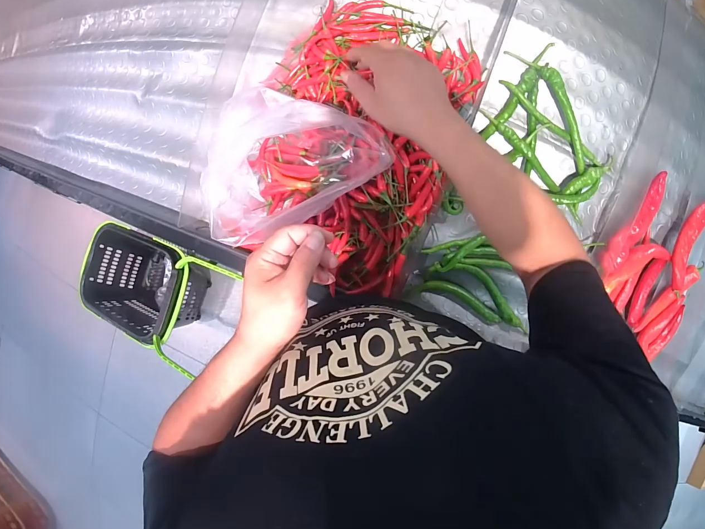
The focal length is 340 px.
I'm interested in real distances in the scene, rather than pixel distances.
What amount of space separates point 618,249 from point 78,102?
116.4 centimetres

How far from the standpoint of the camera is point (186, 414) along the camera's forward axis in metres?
0.322

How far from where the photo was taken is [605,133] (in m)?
0.432

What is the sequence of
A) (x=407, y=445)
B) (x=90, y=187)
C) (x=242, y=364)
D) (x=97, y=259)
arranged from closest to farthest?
(x=407, y=445)
(x=242, y=364)
(x=90, y=187)
(x=97, y=259)

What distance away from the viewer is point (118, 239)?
119.3 centimetres

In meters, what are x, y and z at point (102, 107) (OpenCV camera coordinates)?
(-0.568, -0.366, 0.570)

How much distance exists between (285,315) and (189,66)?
527 mm

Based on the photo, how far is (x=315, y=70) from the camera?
0.461m

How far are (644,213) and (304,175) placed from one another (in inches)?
21.94

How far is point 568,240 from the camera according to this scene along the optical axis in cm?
32.0

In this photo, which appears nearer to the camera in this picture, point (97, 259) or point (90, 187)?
point (90, 187)

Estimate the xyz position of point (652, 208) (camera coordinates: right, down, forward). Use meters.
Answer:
(0.504, -0.097, 0.402)

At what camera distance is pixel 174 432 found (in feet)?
1.040

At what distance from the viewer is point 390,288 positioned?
548 mm

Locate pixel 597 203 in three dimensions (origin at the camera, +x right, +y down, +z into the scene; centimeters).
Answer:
(42.8, -10.7, 47.9)

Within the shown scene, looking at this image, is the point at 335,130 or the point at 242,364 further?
the point at 335,130

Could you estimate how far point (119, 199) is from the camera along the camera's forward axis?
62.6 cm

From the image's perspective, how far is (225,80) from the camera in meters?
0.510

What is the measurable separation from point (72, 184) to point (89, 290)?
2.116 ft

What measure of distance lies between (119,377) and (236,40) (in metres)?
1.574

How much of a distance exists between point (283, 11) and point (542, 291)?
0.564 meters

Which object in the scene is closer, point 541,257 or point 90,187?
point 541,257

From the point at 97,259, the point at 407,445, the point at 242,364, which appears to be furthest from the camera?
the point at 97,259
